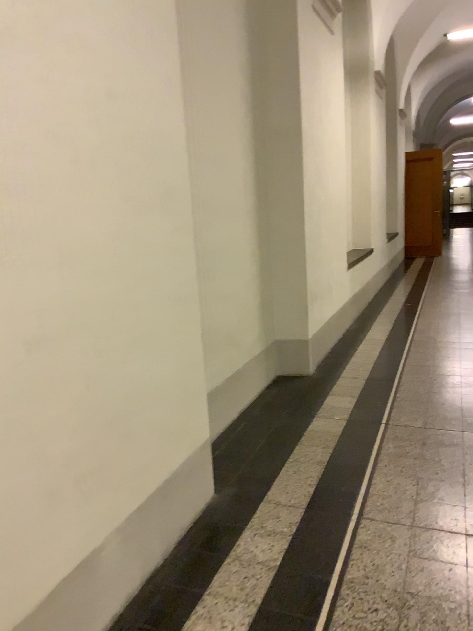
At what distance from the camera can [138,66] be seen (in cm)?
183

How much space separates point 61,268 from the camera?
1475 mm

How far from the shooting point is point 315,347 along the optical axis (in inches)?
171

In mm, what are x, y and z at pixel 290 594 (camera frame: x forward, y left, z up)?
(1777, -188, -970)

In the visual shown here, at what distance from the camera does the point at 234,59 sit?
129 inches

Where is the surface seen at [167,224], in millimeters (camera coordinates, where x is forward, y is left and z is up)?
(2039, 265, 329)

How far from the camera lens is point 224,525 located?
7.22ft

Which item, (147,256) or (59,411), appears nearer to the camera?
(59,411)

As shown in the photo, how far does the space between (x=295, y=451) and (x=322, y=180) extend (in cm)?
244

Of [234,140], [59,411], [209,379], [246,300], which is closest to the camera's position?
[59,411]

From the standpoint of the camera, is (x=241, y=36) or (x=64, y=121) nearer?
(x=64, y=121)

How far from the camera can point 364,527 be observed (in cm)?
212

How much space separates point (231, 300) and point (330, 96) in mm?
2403

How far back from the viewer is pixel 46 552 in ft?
4.71

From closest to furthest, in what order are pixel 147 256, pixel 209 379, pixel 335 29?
pixel 147 256, pixel 209 379, pixel 335 29

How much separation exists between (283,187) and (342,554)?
270 cm

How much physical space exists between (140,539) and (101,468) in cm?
40

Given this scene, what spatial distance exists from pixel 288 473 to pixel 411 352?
2250 mm

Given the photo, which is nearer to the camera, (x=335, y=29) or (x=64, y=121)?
(x=64, y=121)

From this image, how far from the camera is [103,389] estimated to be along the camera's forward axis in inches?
65.8

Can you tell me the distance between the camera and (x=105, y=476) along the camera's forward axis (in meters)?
1.69

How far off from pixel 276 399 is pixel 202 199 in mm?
1499

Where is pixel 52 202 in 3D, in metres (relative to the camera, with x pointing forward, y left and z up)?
(1.43, 0.50, 0.29)
